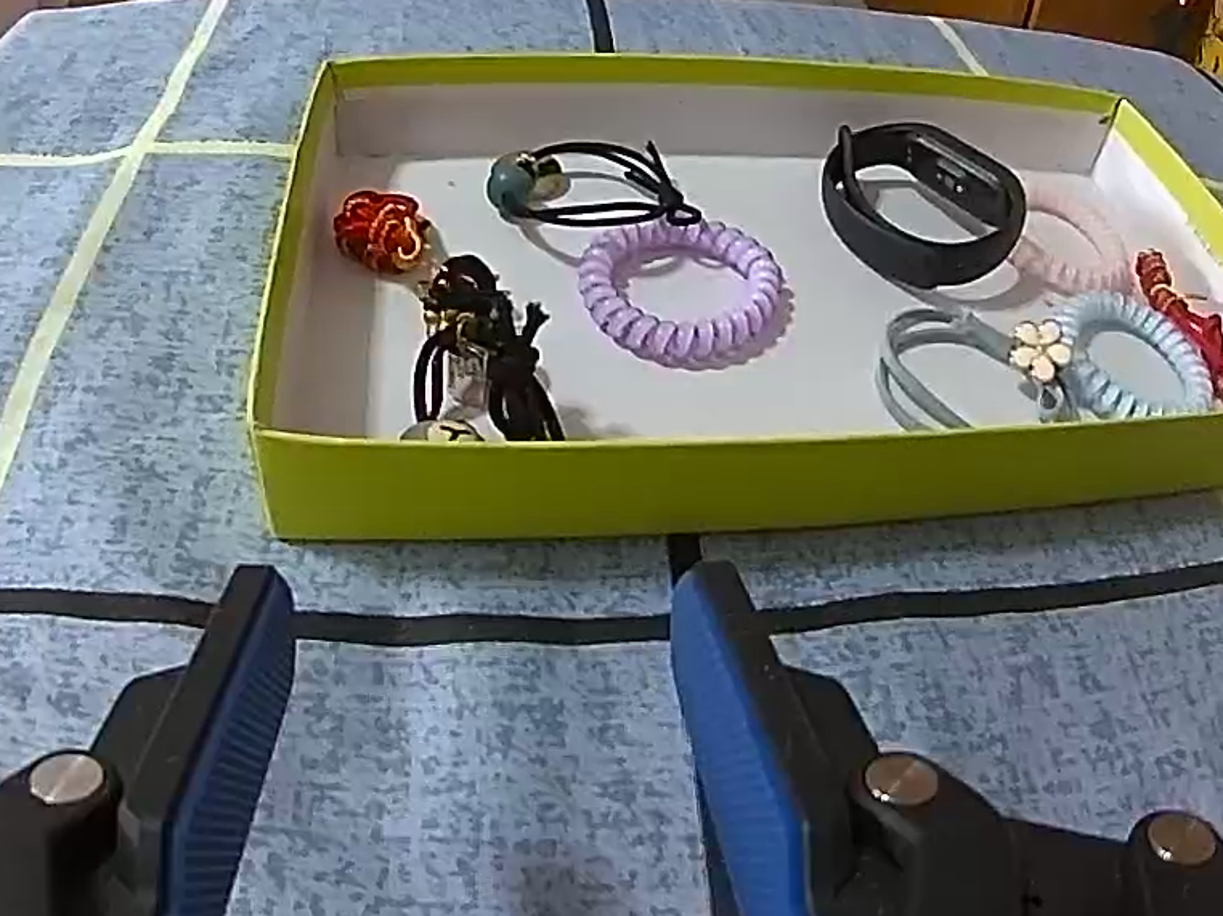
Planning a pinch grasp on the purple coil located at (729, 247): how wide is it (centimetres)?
Roughly 5 cm.

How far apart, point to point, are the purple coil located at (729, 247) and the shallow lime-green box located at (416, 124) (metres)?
Looks like 0.10 m.

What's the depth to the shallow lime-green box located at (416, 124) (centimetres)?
Its depth is about 30 cm.

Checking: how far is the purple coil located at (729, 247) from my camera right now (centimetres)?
About 26 cm from the camera.

